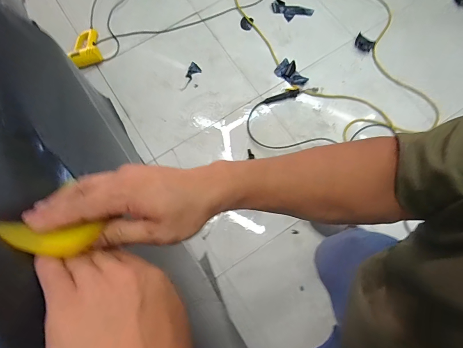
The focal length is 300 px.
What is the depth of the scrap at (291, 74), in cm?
149.7
